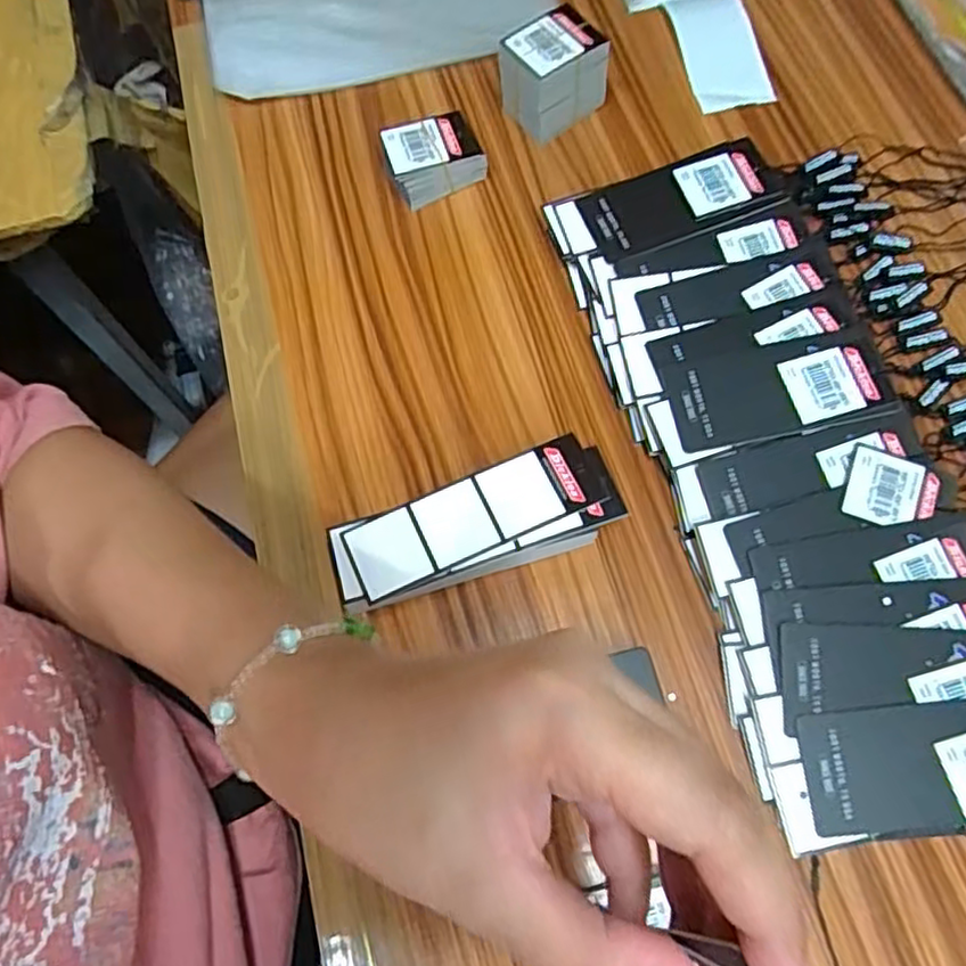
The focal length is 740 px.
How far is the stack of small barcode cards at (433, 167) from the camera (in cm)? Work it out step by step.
Edges: (389, 175), (475, 136)
Real size ≈ 5.6 cm
Size in the image = sqrt((475 - 389)^2 + (175 - 136)^2) = 94 px
Distance = focal length * real size / size in the image = 740 * 5.6 / 94 = 44.1 cm
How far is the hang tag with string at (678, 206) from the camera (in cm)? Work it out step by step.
Edges: (555, 245), (775, 170)
Real size ≈ 13.0 cm
Size in the image = sqrt((775 - 555)^2 + (245 - 170)^2) = 232 px
Distance = focal length * real size / size in the image = 740 * 13.0 / 232 = 41.5 cm
